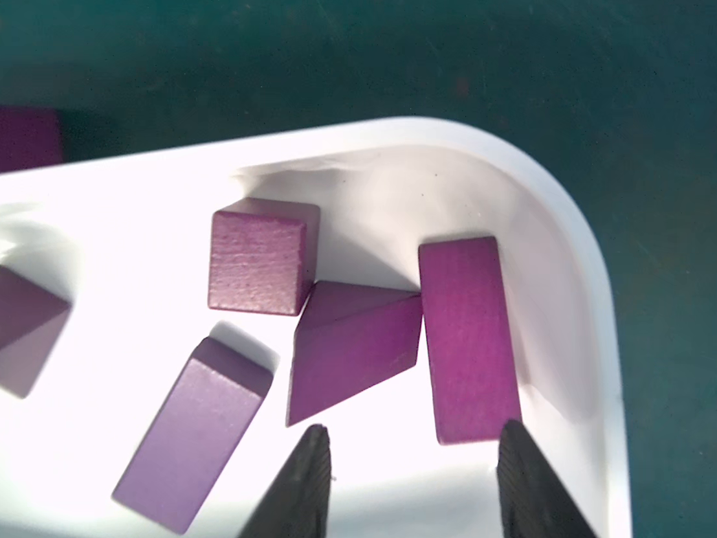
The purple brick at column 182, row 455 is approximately 1.1 inches in width.
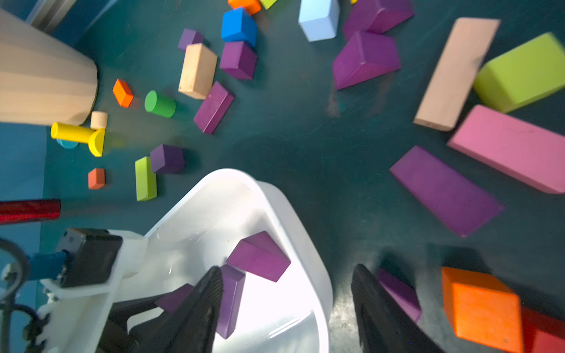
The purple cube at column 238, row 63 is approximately 1.6 inches in width.
